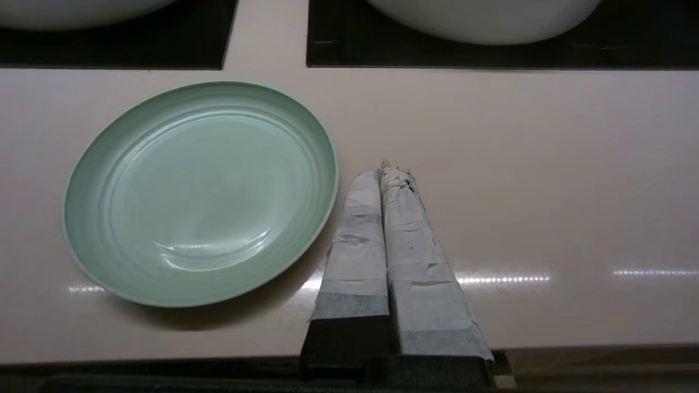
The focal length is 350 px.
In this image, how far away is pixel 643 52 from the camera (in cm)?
41.6

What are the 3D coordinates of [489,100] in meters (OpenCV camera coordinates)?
(0.143, -0.100, 0.366)

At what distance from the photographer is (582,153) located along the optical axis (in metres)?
0.33

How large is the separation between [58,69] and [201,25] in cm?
15.6

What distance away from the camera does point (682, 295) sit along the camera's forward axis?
0.26m

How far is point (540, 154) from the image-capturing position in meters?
0.33

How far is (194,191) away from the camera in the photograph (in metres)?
0.30

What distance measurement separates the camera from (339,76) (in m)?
0.38

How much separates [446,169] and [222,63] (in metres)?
0.27

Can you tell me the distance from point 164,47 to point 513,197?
0.40m

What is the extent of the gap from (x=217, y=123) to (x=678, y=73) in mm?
506

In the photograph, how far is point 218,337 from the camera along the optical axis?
0.23 metres

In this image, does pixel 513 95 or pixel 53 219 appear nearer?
pixel 53 219

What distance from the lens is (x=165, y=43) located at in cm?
40.1

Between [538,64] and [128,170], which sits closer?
[128,170]

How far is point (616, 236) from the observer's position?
11.14 inches

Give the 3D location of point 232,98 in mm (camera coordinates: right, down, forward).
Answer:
(-113, -93, 334)

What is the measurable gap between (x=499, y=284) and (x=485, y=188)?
0.283ft

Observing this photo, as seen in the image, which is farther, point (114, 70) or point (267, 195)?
point (114, 70)

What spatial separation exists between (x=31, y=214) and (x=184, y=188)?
0.12m

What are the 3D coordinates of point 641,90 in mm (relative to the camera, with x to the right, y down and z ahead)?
(315, -115, 381)
